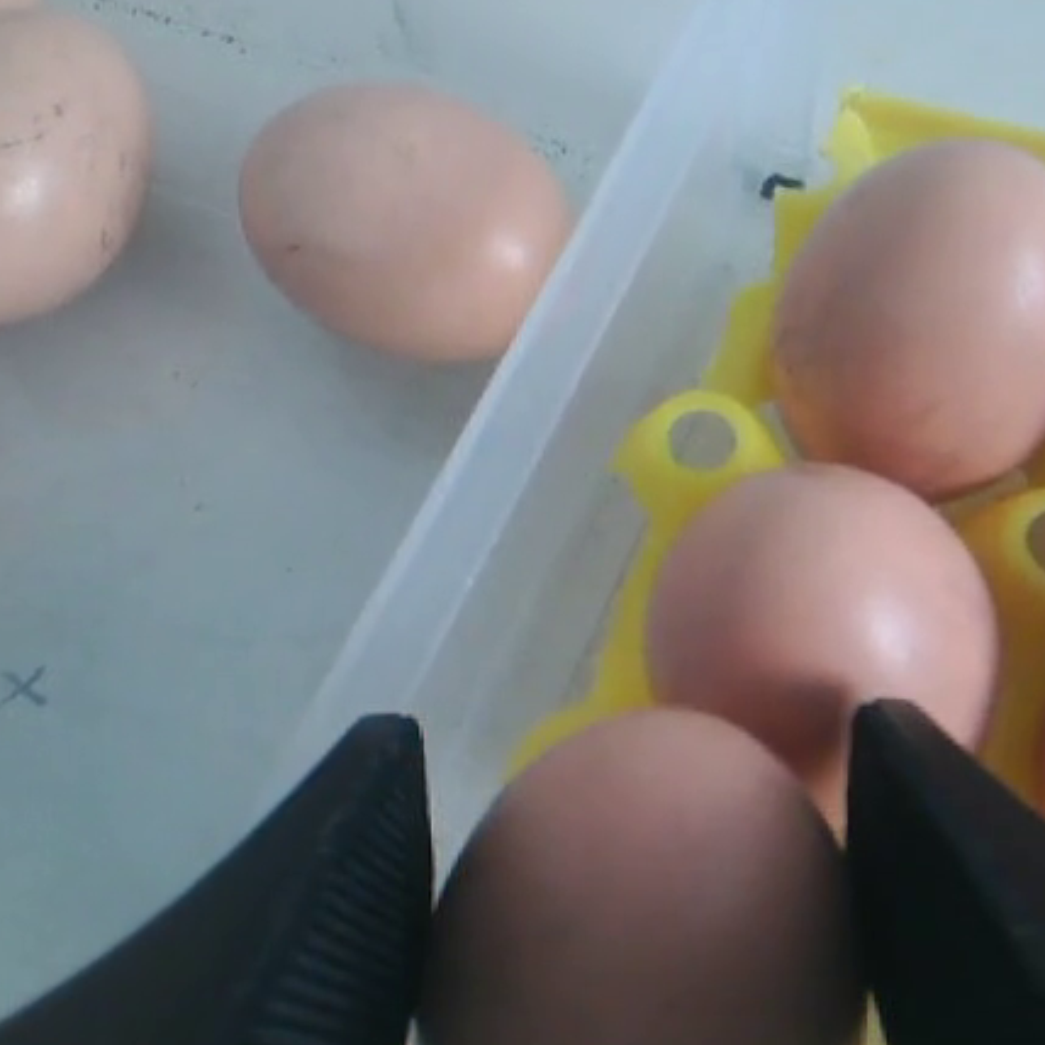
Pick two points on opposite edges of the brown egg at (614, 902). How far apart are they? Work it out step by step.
Physical size ≈ 3.5 cm
Endpoints: (439, 902), (848, 902)
Size in pixels = 848 - 439 = 409 px
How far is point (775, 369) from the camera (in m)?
0.17
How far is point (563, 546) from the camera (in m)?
0.21
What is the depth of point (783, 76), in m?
0.25
